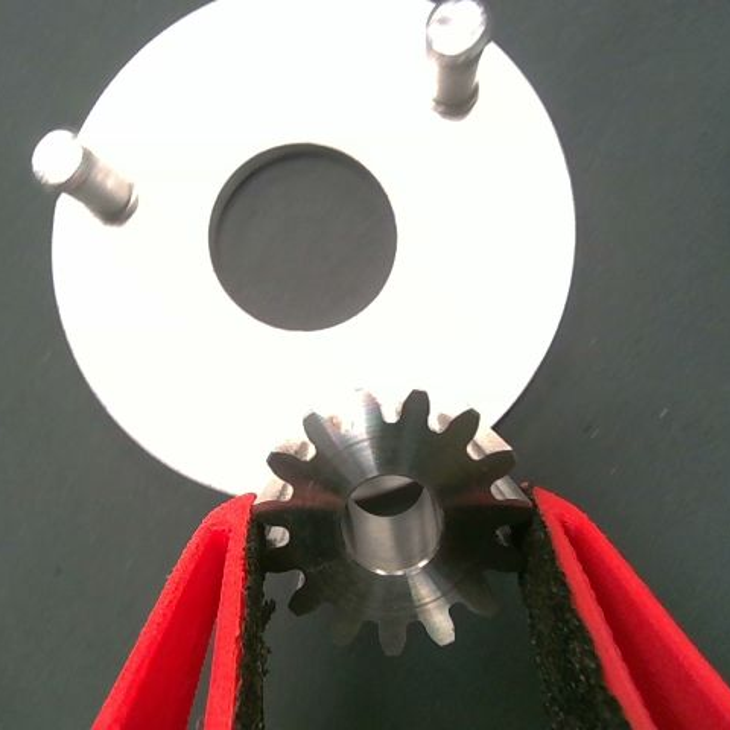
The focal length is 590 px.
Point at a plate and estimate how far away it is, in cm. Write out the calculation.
Location: (151, 382)
Endpoints: (55, 294), (562, 155)
Span in pixels = sqrt((562 - 55)^2 + (294 - 155)^2) = 526 px
Physical span ≈ 13.3 cm
Distance from the camera = focal length * physical span / span in pixels = 590 * 13.3 / 526 = 14.9 cm
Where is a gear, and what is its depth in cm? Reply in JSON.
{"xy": [391, 516], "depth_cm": 9.9}
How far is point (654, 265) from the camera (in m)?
0.147
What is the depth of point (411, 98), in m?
0.146
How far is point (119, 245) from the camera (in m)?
0.151
